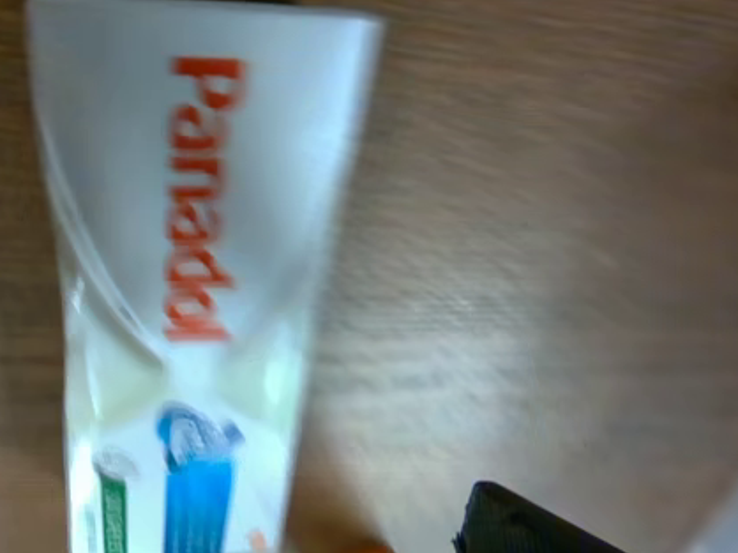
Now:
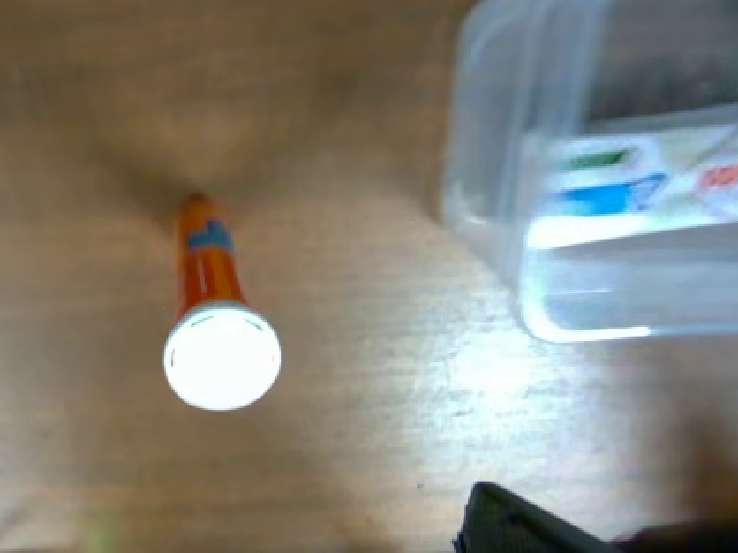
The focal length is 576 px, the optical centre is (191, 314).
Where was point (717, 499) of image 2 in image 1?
out of view
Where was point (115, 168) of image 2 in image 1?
hidden
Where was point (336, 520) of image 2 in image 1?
out of view
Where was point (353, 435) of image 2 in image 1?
out of view
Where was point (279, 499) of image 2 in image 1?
out of view
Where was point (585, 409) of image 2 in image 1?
out of view
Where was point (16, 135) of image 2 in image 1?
hidden
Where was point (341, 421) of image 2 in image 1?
out of view
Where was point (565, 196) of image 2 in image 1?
out of view
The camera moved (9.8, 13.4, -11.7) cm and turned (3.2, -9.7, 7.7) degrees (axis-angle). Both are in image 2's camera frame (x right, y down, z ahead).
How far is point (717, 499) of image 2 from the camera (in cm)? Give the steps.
In image 1: out of view, so can't triangulate
Depth by eye ~ 38.7 cm
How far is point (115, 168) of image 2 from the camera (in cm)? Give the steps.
In image 1: hidden, so can't triangulate
Depth by eye ~ 28.2 cm
